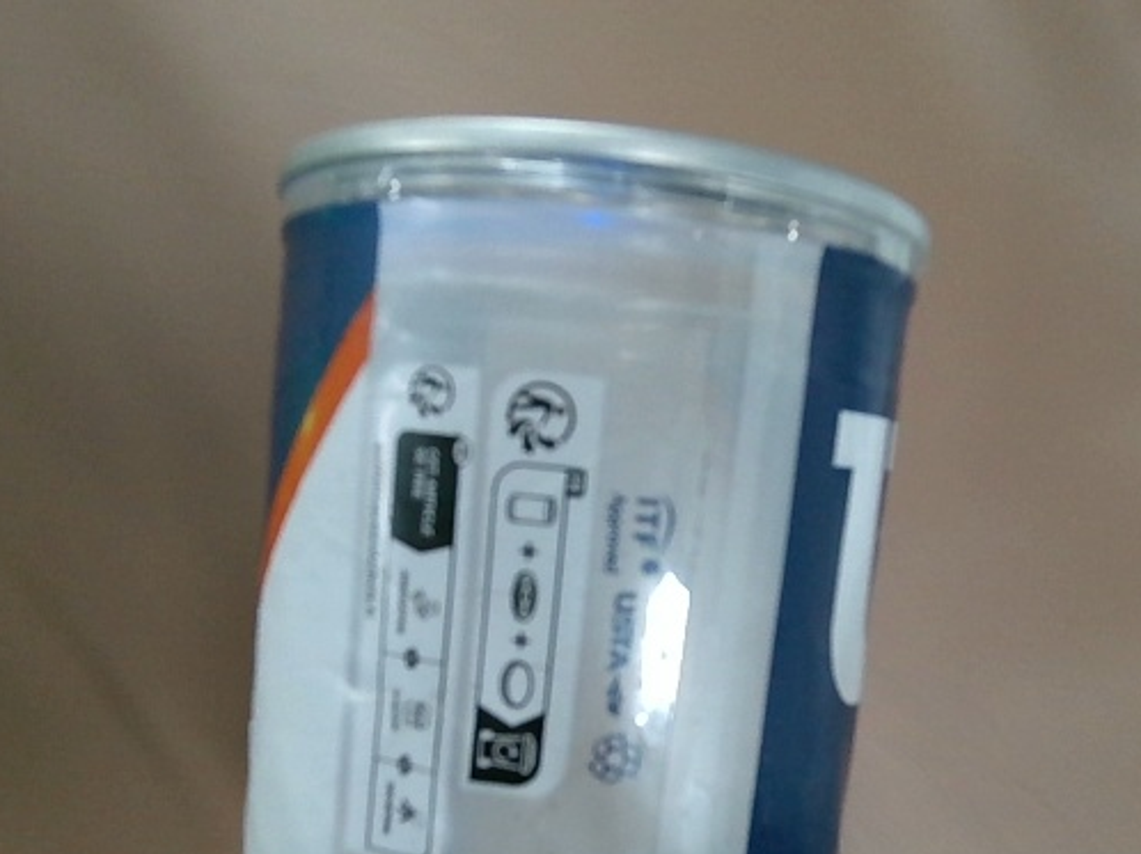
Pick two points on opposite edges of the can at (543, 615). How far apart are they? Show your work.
Actual size ~ 6.1 cm
Edges: (260, 599), (862, 634)
Apparent size = sqrt((862 - 260)**2 + (634 - 599)**2) = 603 px
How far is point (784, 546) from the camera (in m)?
0.084
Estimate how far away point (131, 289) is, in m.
0.334
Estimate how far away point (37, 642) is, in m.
0.331
